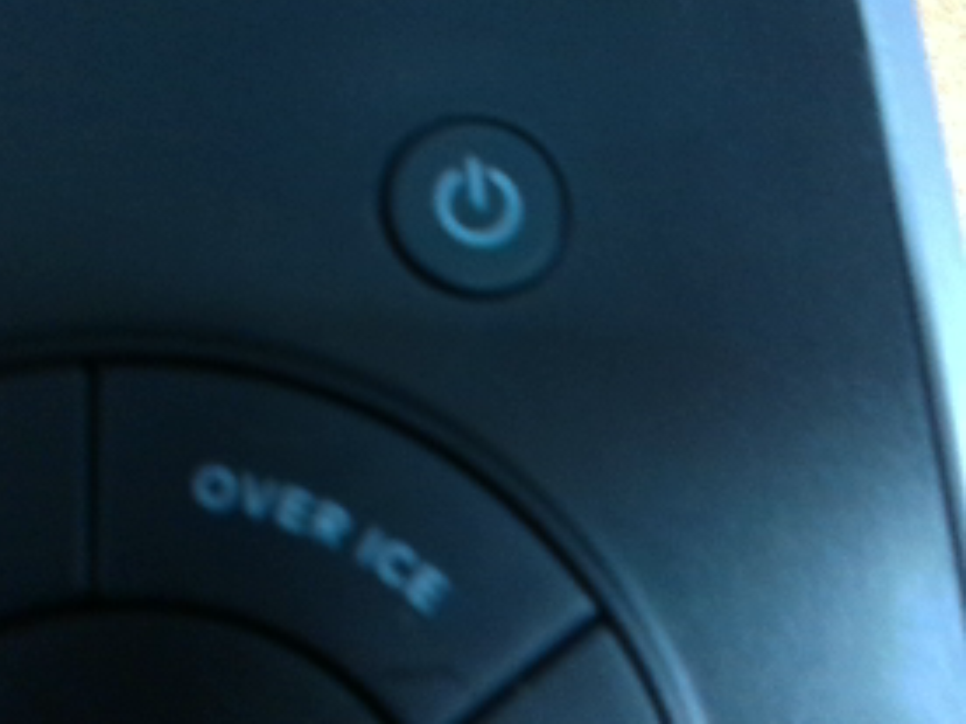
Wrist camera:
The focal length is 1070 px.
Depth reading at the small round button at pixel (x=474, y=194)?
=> approx. 6.9 cm
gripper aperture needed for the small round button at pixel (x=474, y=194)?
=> approx. 1.1 cm
